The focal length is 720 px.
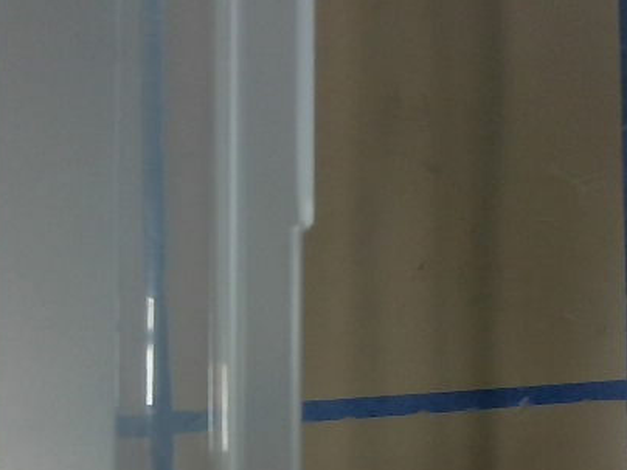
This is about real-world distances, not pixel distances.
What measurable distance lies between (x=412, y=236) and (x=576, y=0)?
0.480ft

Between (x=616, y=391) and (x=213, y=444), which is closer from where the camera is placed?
(x=213, y=444)

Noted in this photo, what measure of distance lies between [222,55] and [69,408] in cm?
17.1

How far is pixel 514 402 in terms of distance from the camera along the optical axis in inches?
13.69

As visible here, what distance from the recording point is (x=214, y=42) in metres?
0.34

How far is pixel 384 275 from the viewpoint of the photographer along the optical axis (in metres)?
0.34

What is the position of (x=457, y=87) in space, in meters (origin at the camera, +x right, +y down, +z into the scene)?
(0.070, -0.072, 0.351)

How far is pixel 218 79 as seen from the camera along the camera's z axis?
0.34 m

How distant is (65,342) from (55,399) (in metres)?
0.03

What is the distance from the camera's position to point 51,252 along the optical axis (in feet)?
1.07

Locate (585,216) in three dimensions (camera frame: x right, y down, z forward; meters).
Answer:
(0.138, -0.010, 0.356)

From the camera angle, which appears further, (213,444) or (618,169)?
(618,169)

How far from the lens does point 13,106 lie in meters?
0.33

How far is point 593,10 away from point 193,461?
294mm

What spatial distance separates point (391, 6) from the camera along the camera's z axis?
348 millimetres

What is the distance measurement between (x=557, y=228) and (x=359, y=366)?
121 mm

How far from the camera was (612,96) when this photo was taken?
360mm

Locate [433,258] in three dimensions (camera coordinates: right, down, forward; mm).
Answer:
(58, 11, 346)

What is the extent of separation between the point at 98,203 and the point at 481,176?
17.8cm

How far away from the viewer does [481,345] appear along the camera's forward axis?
34.7cm

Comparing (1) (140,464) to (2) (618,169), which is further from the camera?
(2) (618,169)
